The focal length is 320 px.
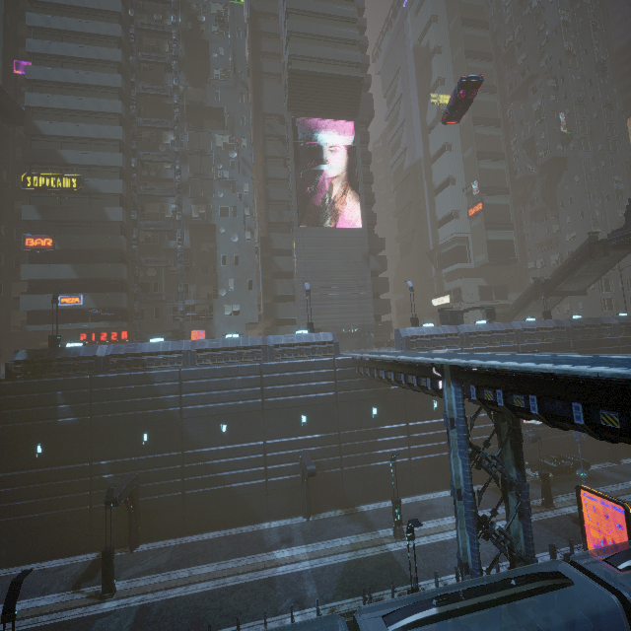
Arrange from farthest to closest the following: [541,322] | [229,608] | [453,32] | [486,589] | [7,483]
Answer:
1. [453,32]
2. [541,322]
3. [7,483]
4. [229,608]
5. [486,589]

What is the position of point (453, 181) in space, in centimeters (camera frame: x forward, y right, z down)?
(5369, 2340, -2273)

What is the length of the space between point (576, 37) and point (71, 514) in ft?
318

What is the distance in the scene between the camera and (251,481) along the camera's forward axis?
942 inches

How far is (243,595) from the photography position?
16969 millimetres

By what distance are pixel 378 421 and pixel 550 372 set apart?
772 inches

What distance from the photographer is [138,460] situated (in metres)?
22.5

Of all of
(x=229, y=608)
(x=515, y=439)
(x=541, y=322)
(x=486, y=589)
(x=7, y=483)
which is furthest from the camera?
(x=541, y=322)

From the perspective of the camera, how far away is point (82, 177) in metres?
32.2

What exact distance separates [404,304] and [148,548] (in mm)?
61467

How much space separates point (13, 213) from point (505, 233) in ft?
215

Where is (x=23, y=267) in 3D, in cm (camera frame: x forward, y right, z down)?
(3067, -2842, -465)

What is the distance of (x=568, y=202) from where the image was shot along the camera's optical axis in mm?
54156

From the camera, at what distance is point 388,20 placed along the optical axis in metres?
70.6

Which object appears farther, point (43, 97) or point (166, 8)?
point (166, 8)

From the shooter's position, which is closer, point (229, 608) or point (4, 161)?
point (229, 608)

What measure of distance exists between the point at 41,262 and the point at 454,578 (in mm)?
42300

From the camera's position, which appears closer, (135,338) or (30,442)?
(30,442)

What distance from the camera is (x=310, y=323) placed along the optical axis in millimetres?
28797

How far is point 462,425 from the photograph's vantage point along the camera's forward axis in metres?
13.1

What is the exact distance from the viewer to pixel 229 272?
37.5m

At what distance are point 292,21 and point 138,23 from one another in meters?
17.7

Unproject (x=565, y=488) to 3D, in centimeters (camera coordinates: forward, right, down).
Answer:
(2606, 2065, 1429)
